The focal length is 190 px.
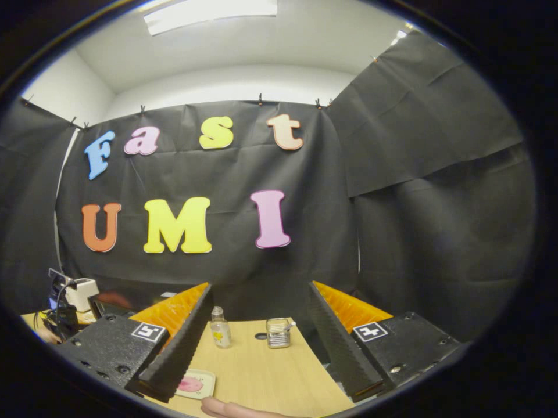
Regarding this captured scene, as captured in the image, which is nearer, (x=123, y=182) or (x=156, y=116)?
(x=123, y=182)

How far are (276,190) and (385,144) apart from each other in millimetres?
602

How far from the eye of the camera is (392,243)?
70.1cm

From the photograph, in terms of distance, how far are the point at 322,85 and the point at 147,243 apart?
236.6 cm

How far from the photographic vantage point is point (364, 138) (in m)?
0.844

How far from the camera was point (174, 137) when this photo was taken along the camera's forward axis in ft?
2.903

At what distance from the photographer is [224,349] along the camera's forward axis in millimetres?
431

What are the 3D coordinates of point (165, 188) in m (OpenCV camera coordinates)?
(-0.573, -0.124, 0.819)

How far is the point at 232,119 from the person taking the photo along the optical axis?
3.252ft

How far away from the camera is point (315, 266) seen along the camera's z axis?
0.902 metres

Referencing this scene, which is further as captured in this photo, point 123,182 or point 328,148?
point 328,148

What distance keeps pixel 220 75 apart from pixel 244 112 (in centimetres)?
117.6

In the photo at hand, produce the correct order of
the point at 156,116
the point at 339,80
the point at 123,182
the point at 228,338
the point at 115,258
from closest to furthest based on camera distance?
1. the point at 228,338
2. the point at 115,258
3. the point at 123,182
4. the point at 156,116
5. the point at 339,80

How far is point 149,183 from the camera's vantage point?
0.797m

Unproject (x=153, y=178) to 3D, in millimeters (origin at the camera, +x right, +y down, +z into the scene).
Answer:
(-654, -189, 808)

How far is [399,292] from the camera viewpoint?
1.972ft

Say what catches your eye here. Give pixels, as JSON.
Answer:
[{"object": "small food dish", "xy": [195, 385]}]

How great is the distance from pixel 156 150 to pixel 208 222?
0.571m
